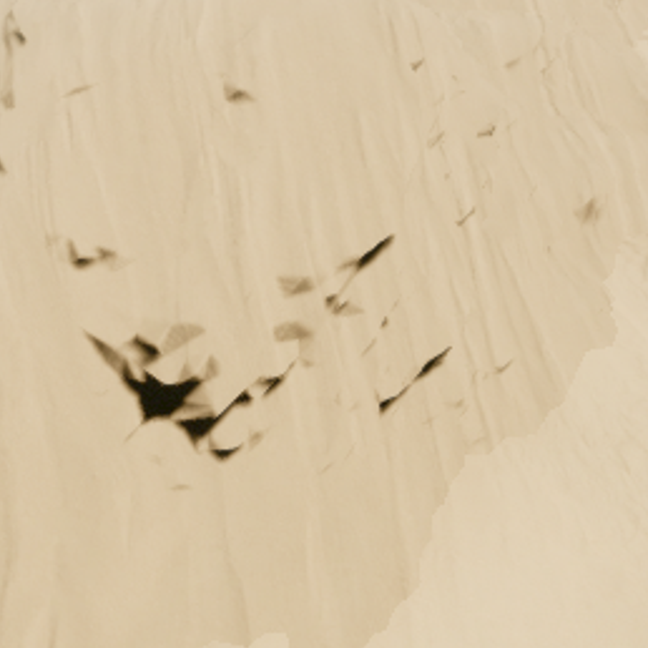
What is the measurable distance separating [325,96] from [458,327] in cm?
496

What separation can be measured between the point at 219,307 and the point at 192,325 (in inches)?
21.3

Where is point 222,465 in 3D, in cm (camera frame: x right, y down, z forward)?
(-185, 235, 1441)

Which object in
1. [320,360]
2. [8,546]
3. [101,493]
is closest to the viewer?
[8,546]

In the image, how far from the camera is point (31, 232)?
43.5 feet

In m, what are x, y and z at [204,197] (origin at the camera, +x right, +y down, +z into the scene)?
(-2.10, -2.23, 13.76)

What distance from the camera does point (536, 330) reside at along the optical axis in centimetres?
1946

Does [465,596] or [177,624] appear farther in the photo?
[465,596]

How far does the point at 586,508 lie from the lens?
1717 cm

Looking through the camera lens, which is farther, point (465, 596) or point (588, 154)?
point (588, 154)

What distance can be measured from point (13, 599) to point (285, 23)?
35.4 feet

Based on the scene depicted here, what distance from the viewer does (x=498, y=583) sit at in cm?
1528

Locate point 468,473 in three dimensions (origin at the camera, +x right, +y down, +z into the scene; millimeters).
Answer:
(2612, 2727, 17389)

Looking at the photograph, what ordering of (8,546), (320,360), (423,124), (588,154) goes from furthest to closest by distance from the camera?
(588,154)
(423,124)
(320,360)
(8,546)

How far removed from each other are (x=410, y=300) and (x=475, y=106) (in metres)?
6.11

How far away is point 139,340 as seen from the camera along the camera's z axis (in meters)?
13.7

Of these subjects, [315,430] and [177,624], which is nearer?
[177,624]

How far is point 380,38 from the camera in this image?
15554 mm

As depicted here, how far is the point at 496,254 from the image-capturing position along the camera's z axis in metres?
19.5

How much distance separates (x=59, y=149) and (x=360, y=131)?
5.39 metres

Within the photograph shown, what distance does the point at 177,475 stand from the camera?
14186 millimetres

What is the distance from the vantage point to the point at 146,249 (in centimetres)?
1360

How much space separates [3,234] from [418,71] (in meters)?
9.20
